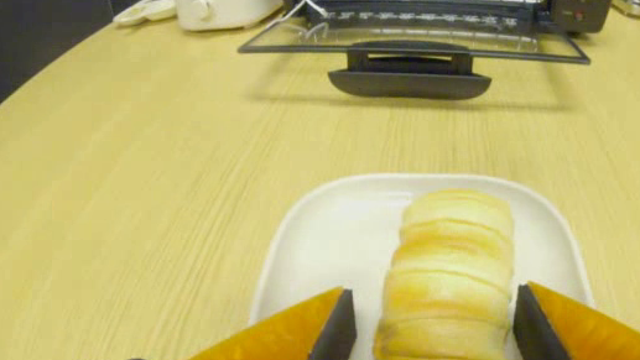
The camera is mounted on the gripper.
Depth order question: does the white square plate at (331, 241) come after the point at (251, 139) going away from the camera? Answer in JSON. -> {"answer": false}
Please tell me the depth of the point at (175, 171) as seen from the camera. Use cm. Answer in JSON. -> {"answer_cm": 25.9}
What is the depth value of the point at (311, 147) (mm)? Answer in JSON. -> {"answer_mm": 254}
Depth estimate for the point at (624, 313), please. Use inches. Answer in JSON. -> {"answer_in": 5.2}
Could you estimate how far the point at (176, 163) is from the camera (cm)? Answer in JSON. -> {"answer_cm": 26.4}
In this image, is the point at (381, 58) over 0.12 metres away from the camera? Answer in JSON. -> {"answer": true}
